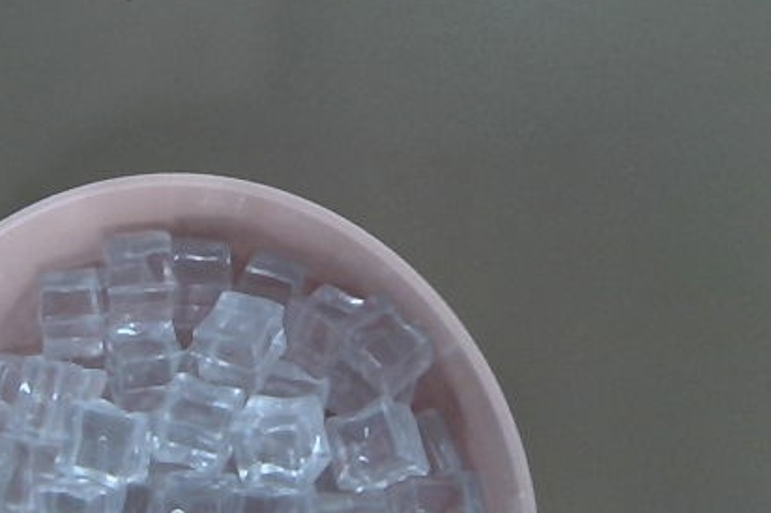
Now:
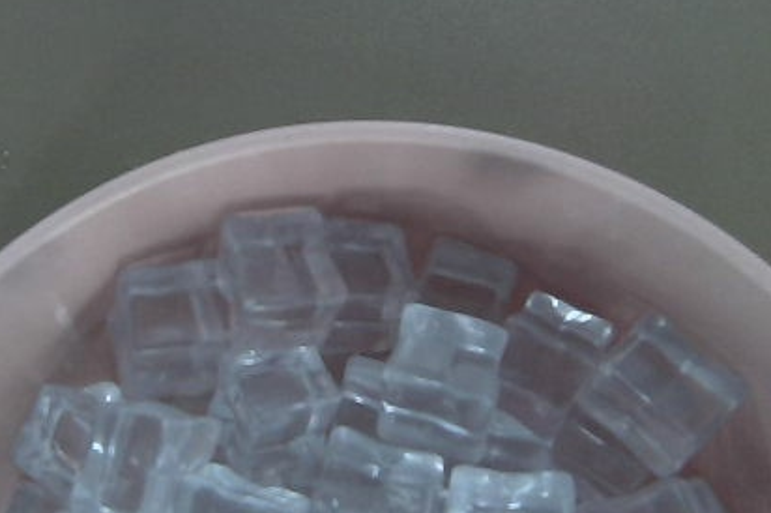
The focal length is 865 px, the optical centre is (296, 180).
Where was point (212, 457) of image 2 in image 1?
[101, 395]
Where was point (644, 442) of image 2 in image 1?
[374, 378]
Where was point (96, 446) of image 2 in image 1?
[23, 388]
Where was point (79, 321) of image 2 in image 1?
[16, 310]
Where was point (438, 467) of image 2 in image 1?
[241, 396]
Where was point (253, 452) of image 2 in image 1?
[126, 391]
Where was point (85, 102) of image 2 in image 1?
[43, 166]
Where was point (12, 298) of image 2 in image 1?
out of view
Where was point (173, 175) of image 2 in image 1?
[53, 208]
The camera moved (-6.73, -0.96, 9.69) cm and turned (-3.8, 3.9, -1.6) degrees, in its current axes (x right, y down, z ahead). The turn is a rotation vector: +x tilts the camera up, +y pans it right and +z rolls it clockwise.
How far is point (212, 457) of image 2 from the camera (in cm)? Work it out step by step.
Match in image 1: (101, 395)
Lens distortion: small
Without the rotation = (101, 395) rotated by (3.8, -3.9, 1.6) degrees = (36, 332)
Disparity in x = 36 - 212 = -176 px
Pixels from centre = 36 - 296 = -260 px
Depth = (focal length * move right - pixels from centre * move ahead) / disparity = (865 * (-6.73) - (-260) * 9.69) / (-176) = (-5821.45 - (-2519.4)) / (-176) = -3302.05 / (-176) = 18.8 cm
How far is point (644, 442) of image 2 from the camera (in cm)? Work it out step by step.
Match in image 1: (374, 378)
Lens distortion: small
Without the rotation = (374, 378) rotated by (3.8, -3.9, 1.6) degrees = (310, 319)
Disparity in x = 310 - 644 = -334 px
Pixels from centre = 310 - 296 = 14 px
Depth = (focal length * move right - pixels from centre * move ahead) / disparity = (865 * (-6.73) - 14 * 9.69) / (-334) = (-5821.45 - 135.66) / (-334) = -5957.11 / (-334) = 17.8 cm
